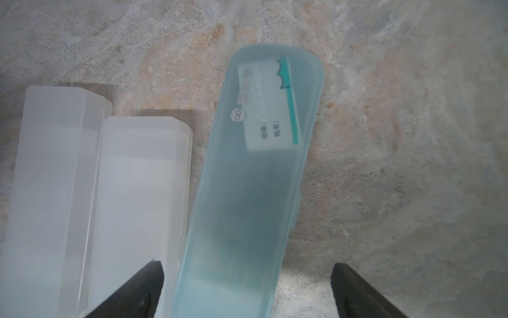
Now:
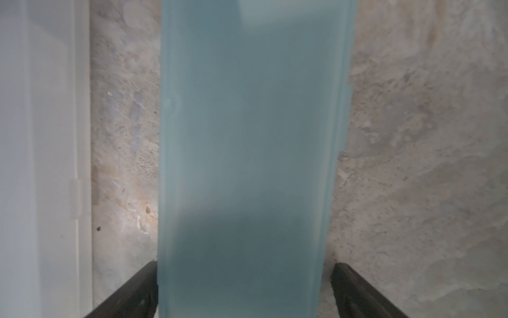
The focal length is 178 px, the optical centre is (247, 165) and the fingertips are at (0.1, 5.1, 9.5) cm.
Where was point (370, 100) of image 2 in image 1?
[359, 185]
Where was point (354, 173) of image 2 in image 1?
[355, 233]
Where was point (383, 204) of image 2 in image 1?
[379, 255]
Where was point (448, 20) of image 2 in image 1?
[404, 136]
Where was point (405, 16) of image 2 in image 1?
[374, 135]
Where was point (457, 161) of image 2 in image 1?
[431, 225]
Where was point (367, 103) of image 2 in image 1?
[357, 187]
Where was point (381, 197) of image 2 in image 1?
[377, 250]
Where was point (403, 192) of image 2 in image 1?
[393, 247]
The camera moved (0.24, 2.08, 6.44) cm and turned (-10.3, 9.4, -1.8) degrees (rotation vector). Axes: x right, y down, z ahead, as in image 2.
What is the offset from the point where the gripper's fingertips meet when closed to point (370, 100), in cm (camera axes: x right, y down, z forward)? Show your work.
Same point in image 1: (359, 185)
Lens distortion: small, but non-square pixels can throw off triangulation
Estimated depth: about 9.0 cm
Right of the camera: about 6.2 cm
Down from the camera: about -3.1 cm
From the fingertips = (right, down, depth) - fingertips = (6.2, -3.1, 9.0) - (0.1, 5.1, 9.5) = (6.1, -8.2, -0.5) cm
Would closing now pinch that exact spot? no
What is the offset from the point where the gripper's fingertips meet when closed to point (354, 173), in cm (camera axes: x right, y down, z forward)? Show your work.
Same point in image 1: (355, 233)
Lens distortion: small
Corrected for the turn = (355, 233) rotated by (10.3, -9.4, 1.8) degrees = (313, 197)
Disparity in x = 313 - 354 = -41 px
Pixels from centre = 313 - 247 = 66 px
Depth = (focal length * move right - pixels from centre * move ahead) / disparity = (178 * 0.24 - 66 * 6.44) / (-41) = (42.72 - 425.04) / (-41) = -382.32 / (-41) = 9.3 cm
Right of the camera = (x - centre x) * depth / focal length = (354 - 247) * 9.3 / 178 = 5.6 cm
Down from the camera = (y - centre y) * depth / focal length = (173 - 165) * 9.3 / 178 = 0.4 cm
From the fingertips = (right, down, depth) - fingertips = (5.6, 0.4, 9.3) - (0.1, 5.1, 9.5) = (5.5, -4.7, -0.2) cm
Would closing now pinch that exact spot? no
